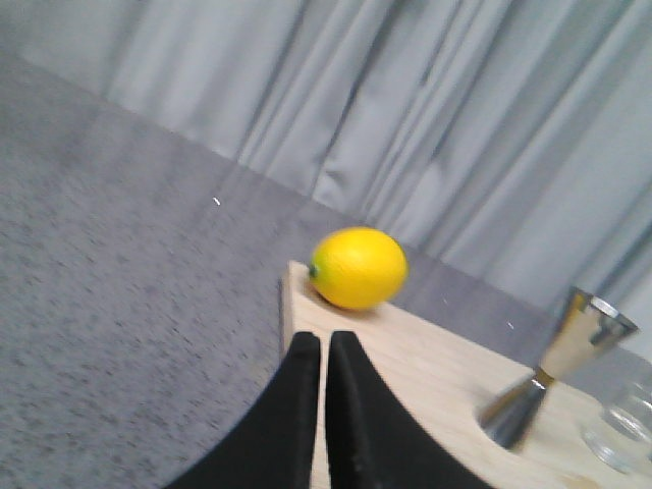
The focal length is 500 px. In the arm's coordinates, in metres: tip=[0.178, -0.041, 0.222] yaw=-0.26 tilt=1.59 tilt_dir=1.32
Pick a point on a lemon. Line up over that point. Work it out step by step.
Lemon: pixel (359, 264)
Spot straight below the gripper: below the image
Gap right in the image ≈ 0.067 m
Gap up in the image ≈ 0.246 m
Image right, in the arm's axes = (cos(yaw), sin(yaw)) = (cos(-0.26), sin(-0.26)) = (0.966, -0.257)
Image up, in the arm's axes = (-sin(yaw), cos(yaw)) = (0.257, 0.966)
Move = gap right · image right + gap up · image up = 0.067 · (0.966, -0.257) + 0.246 · (0.257, 0.966) = (0.128, 0.220) m
Target = tip + move = (0.178, -0.041) + (0.128, 0.220) = (0.306, 0.179) m
Distance to move = √(0.128² + 0.220²) = 0.255 m
Lined up before moving (within 0.02 m)? 0.255 ≥ 0.02, so no
